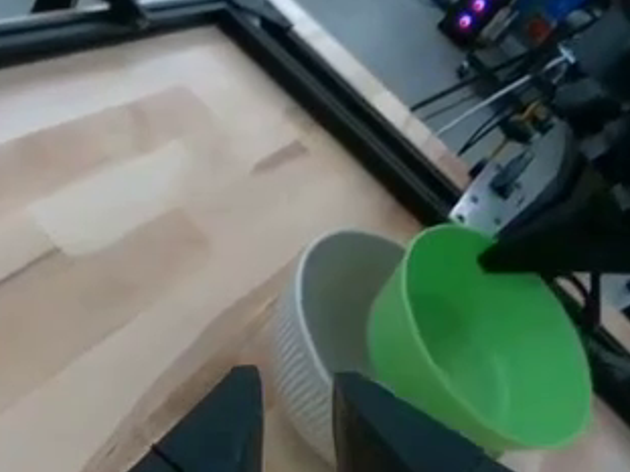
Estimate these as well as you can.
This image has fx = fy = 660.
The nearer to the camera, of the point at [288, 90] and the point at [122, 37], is the point at [122, 37].
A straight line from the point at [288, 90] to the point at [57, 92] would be 24.5 cm long.
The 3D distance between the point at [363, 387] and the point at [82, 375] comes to 24.4 cm.
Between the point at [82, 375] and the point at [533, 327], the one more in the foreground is the point at [82, 375].
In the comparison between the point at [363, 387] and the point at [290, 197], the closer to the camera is the point at [363, 387].
